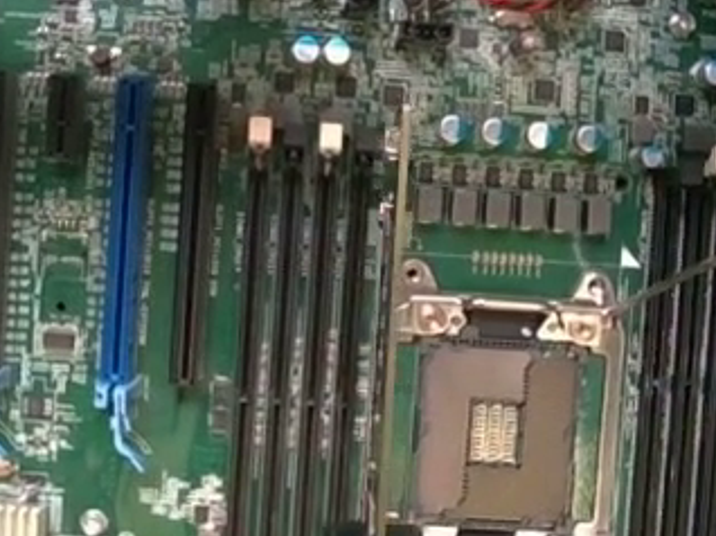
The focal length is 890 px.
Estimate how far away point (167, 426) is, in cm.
27.2
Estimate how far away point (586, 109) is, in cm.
27.4
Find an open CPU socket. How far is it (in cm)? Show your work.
Pixel: (496, 431)
Opposite edges: (416, 451), (616, 463)
Apparent size = √((616 - 416)² + (463 - 451)²) = 200 px
Real size ≈ 6.3 cm
Depth = focal length · real size / apparent size = 890 · 6.3 / 200 = 28.0 cm
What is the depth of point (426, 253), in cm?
27.4
